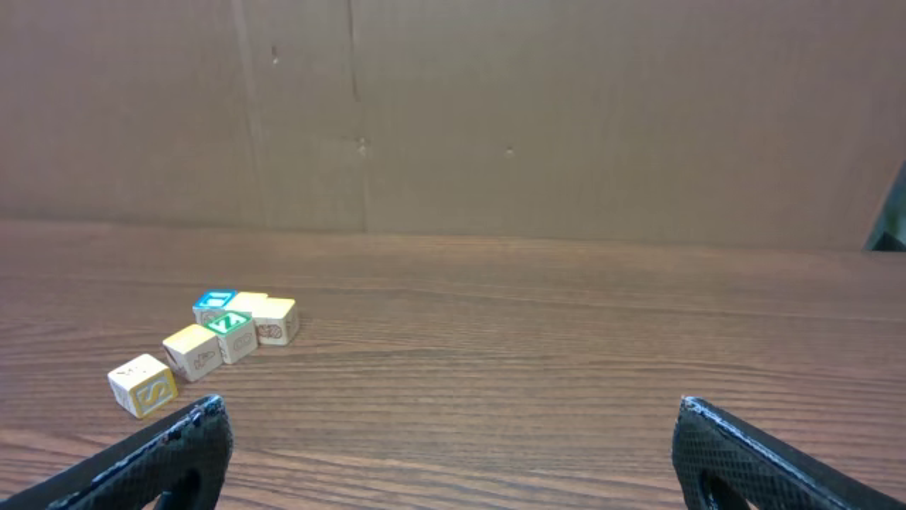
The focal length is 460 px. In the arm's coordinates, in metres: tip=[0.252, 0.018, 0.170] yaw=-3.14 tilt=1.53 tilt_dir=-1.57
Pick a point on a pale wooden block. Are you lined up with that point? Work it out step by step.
Pale wooden block: at (231, 326)
Going straight down, the gripper lands: below the picture
Error right in the picture ≈ -0.189 m
Error up in the picture ≈ 0.249 m
Picture right, in the arm's axes = (cos(yaw), sin(yaw)) = (cos(-3.14), sin(-3.14)) = (-1.000, -0.002)
Picture up, in the arm's axes = (-sin(yaw), cos(yaw)) = (0.002, -1.000)
Move = error right · picture right + error up · picture up = -0.189 · (-1.000, -0.002) + 0.249 · (0.002, -1.000) = (0.189, -0.249) m
Target = tip + move = (0.252, 0.018) + (0.189, -0.249) = (0.441, -0.231) m
Distance to move = √(0.189² + (-0.249)²) = 0.313 m
Lined up (within 0.02 m)? 0.313 ≥ 0.02, so no
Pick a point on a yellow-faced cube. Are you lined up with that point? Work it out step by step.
Yellow-faced cube: at (143, 383)
Going straight down, the gripper lands: below the picture
Error right in the picture ≈ -0.223 m
Error up in the picture ≈ 0.180 m
Picture right, in the arm's axes = (cos(yaw), sin(yaw)) = (cos(-3.14), sin(-3.14)) = (-1.000, -0.002)
Picture up, in the arm's axes = (-sin(yaw), cos(yaw)) = (0.002, -1.000)
Move = error right · picture right + error up · picture up = -0.223 · (-1.000, -0.002) + 0.180 · (0.002, -1.000) = (0.223, -0.180) m
Target = tip + move = (0.252, 0.018) + (0.223, -0.180) = (0.475, -0.162) m
Distance to move = √(0.223² + (-0.180)²) = 0.287 m
Lined up (within 0.02 m)? 0.287 ≥ 0.02, so no
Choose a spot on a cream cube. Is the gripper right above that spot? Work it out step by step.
Cream cube: at (190, 346)
Going straight down, the gripper lands: below the picture
Error right in the picture ≈ -0.209 m
Error up in the picture ≈ 0.220 m
Picture right, in the arm's axes = (cos(yaw), sin(yaw)) = (cos(-3.14), sin(-3.14)) = (-1.000, -0.002)
Picture up, in the arm's axes = (-sin(yaw), cos(yaw)) = (0.002, -1.000)
Move = error right · picture right + error up · picture up = -0.209 · (-1.000, -0.002) + 0.220 · (0.002, -1.000) = (0.209, -0.220) m
Target = tip + move = (0.252, 0.018) + (0.209, -0.220) = (0.461, -0.202) m
Distance to move = √(0.209² + (-0.220)²) = 0.303 m
Lined up (within 0.02 m)? 0.303 ≥ 0.02, so no
